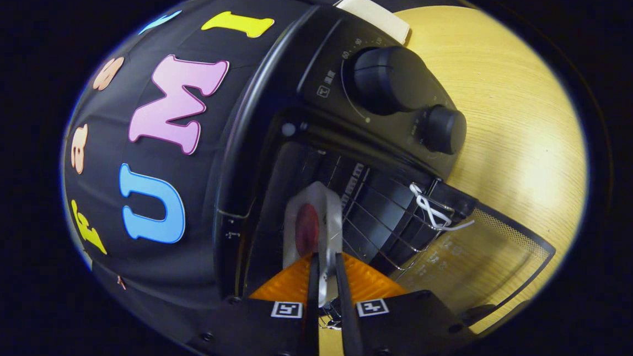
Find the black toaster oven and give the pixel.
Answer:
(322, 80)

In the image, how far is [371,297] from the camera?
69 millimetres

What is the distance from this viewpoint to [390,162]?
0.338ft

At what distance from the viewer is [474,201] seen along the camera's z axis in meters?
0.102

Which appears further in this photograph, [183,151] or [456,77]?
[183,151]

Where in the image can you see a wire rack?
[382, 223]

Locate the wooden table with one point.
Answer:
[520,113]

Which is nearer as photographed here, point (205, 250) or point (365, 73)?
point (365, 73)

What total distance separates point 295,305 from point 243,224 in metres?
0.049

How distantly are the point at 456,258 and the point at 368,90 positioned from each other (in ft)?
0.597

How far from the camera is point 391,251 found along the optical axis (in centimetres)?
16.9

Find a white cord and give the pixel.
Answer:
(435, 212)

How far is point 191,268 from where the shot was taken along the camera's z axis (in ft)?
1.800

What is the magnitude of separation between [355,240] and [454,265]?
0.449ft

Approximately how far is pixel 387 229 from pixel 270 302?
158 millimetres

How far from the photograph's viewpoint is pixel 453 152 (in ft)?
0.310

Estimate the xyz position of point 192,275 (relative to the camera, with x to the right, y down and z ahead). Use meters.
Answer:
(-0.576, 0.500, 0.549)

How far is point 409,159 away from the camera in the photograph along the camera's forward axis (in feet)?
0.340

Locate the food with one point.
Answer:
(311, 223)

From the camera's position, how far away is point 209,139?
514 millimetres

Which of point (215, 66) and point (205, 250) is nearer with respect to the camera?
point (215, 66)

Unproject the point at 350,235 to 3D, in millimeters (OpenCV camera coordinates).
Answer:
(46, 92, 237)
